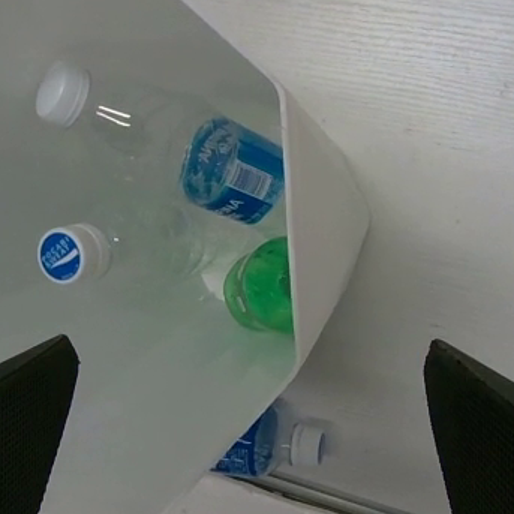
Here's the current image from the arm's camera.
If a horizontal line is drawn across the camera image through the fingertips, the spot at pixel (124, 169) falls above it.
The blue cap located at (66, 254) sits 18 cm from the gripper's fingertips.
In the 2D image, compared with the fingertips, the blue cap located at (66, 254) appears higher.
